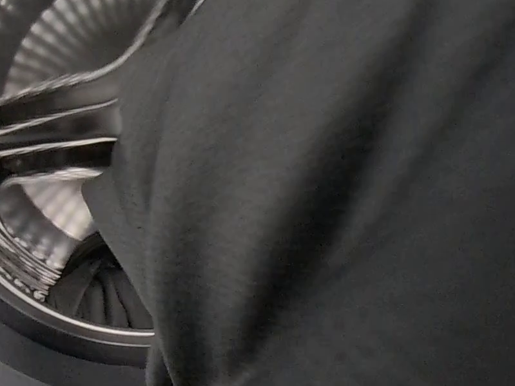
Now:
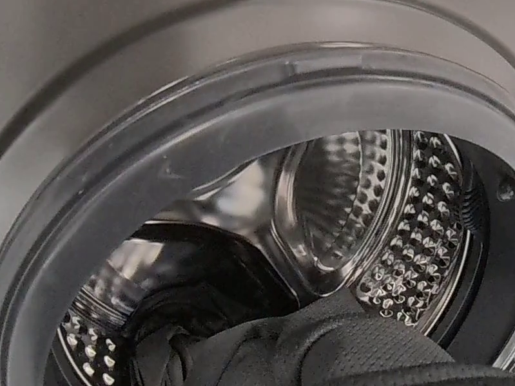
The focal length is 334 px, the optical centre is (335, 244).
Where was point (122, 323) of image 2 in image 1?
[52, 272]
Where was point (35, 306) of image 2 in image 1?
moved
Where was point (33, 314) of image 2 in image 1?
moved
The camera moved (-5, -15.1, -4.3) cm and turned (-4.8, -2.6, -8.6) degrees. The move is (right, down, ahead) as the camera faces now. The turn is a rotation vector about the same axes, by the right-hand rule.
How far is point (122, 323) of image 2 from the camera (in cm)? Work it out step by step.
Match in image 1: (52, 272)
Lens distortion: too large to triangulate
Depth ≈ 39.8 cm
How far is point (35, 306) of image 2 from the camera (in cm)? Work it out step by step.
Match in image 1: it moved, so can't triangulate
Depth ≈ 7.1 cm
